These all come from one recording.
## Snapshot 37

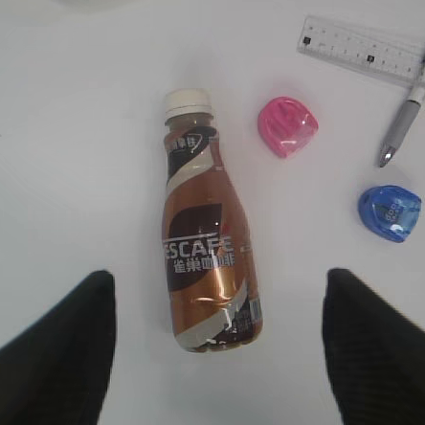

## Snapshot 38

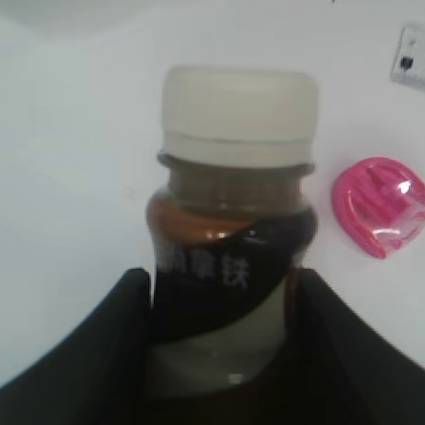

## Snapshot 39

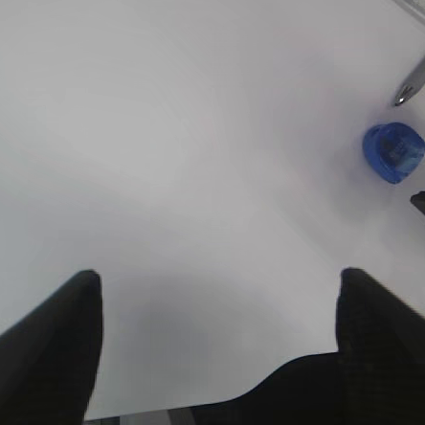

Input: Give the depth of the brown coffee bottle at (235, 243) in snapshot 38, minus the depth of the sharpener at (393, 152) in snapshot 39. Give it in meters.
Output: -0.229 meters
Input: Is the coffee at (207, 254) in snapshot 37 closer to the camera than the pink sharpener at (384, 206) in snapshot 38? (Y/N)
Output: N
